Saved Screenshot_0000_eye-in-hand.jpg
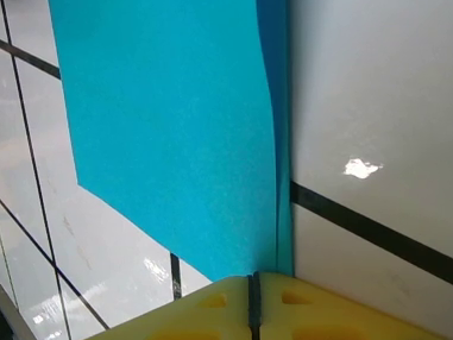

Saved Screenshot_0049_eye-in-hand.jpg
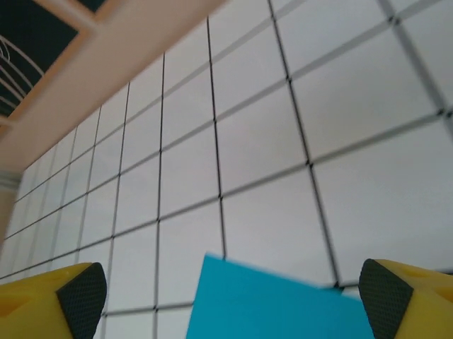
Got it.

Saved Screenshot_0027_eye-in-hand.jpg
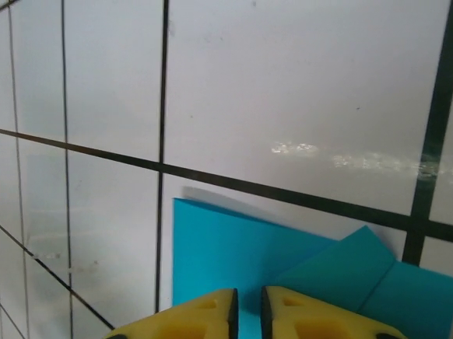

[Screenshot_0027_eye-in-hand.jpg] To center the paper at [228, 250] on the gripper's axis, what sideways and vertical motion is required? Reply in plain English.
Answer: Move the gripper 0.007 m to the left and 0.007 m up.
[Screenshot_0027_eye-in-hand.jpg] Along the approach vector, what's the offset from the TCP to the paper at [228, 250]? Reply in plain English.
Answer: About 0.018 m, forward only.
